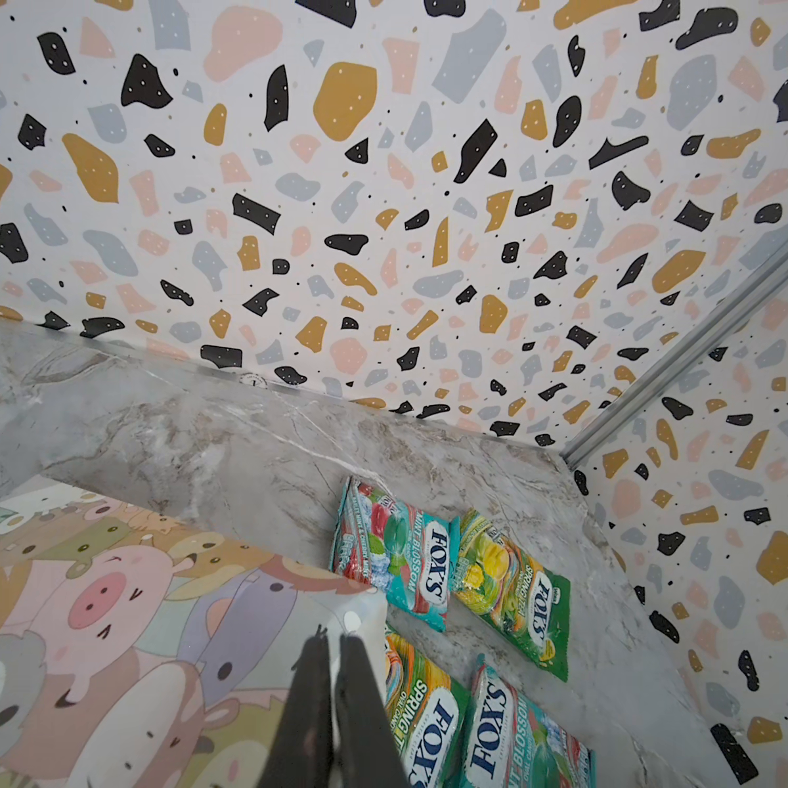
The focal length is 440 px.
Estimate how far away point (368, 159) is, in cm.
46.1
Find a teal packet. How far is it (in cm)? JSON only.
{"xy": [394, 548], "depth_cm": 47.8}
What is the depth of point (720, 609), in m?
0.616
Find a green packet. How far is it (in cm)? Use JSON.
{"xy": [513, 592], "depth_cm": 51.5}
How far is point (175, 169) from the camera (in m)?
0.444
